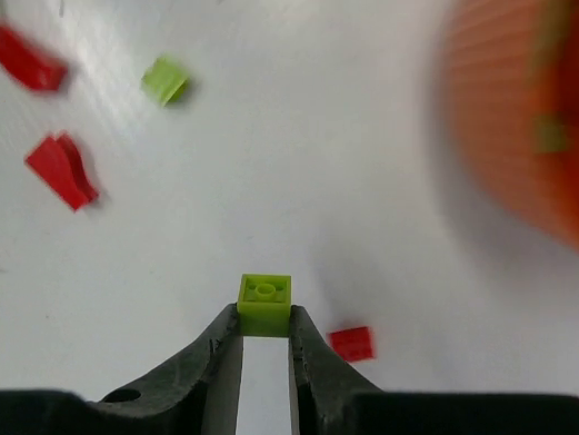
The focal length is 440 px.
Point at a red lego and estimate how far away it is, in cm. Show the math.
Pixel: (352, 345)
Opposite edges: (349, 329), (355, 361)
Span in the image = sqrt((355 - 349)^2 + (361 - 329)^2) = 33 px
True span: about 1.9 cm
Depth = focal length * true span / span in the image = 440 * 1.9 / 33 = 25.3 cm
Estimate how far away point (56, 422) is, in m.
0.03
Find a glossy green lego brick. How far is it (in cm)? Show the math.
Pixel: (266, 295)
Opposite edges: (237, 304), (290, 307)
Span in the image = sqrt((290 - 237)^2 + (307 - 304)^2) = 53 px
True span: about 1.7 cm
Depth = focal length * true span / span in the image = 440 * 1.7 / 53 = 14.1 cm
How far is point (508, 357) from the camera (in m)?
0.27
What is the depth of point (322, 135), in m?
0.23
